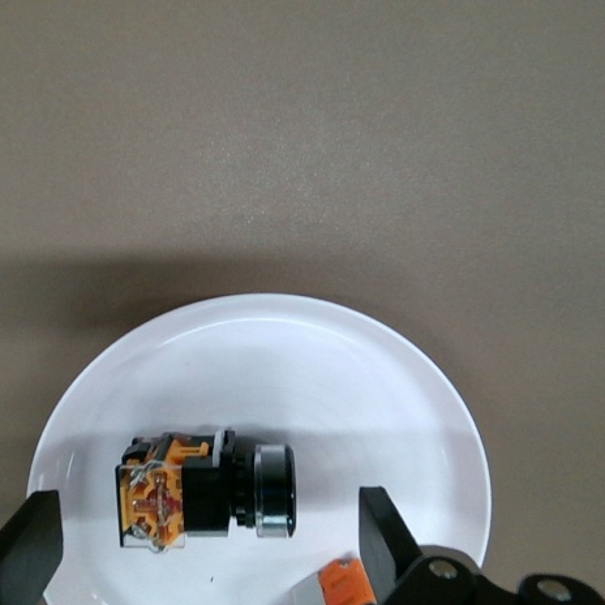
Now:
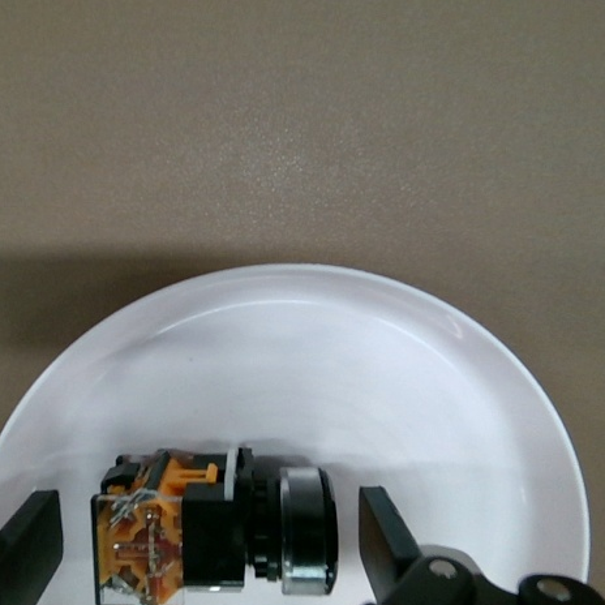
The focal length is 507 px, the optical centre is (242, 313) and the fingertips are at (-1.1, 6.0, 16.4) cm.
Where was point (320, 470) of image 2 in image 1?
[285, 446]
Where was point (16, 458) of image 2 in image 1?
[59, 436]
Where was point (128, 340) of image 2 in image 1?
[140, 350]
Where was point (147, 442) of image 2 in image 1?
[156, 426]
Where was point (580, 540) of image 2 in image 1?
[485, 505]
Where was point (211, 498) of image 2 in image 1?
[203, 466]
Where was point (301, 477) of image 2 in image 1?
[271, 451]
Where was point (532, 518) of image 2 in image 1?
[451, 488]
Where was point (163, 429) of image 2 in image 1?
[168, 415]
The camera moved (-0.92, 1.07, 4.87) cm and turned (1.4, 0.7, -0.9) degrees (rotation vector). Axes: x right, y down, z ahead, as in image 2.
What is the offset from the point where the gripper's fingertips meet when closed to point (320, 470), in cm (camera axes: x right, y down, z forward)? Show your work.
Match in image 1: (285, 446)
Lens distortion: small
Without the rotation = (285, 446) rotated by (-1.4, -0.7, 0.9) degrees = (277, 460)
Shift in x = 277 - 320 = -43 px
Pixels from centre = 277 - 242 = 35 px
Depth = (focal length * move right - pixels from centre * move ahead) / shift = (507 * (-0.92) - 35 * 4.87) / (-43) = (-466.44 - 170.45) / (-43) = -636.89 / (-43) = 14.8 cm
Right of the camera = (x - centre x) * depth / focal length = (320 - 242) * 14.8 / 507 = 2.3 cm
Down from the camera = (y - centre y) * depth / focal length = (470 - 313) * 14.8 / 507 = 4.6 cm
From the fingertips = (right, down, depth) - fingertips = (2.3, 4.6, 14.8) - (-1.1, 6.0, 16.4) = (3.4, -1.4, -1.6) cm
Is that point where the fingertips would close? maybe
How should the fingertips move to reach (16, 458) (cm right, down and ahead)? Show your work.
Match in image 1: (59, 436)
Lens distortion: small
Without the rotation = (59, 436) rotated by (-1.4, -0.7, 0.9) degrees = (49, 447)
Shift in x = 49 - 16 = 33 px
Pixels from centre = 49 - 242 = -193 px
Depth = (focal length * move right - pixels from centre * move ahead) / shift = (507 * (-0.92) - (-193) * 4.87) / 33 = (-466.44 - (-939.91)) / 33 = 473.47 / 33 = 14.3 cm
Right of the camera = (x - centre x) * depth / focal length = (16 - 242) * 14.3 / 507 = -6.4 cm
Down from the camera = (y - centre y) * depth / focal length = (458 - 313) * 14.3 / 507 = 4.1 cm
From the fingertips = (right, down, depth) - fingertips = (-6.4, 4.1, 14.3) - (-1.1, 6.0, 16.4) = (-5.3, -1.9, -2.1) cm
Is that point where the fingertips would close? no
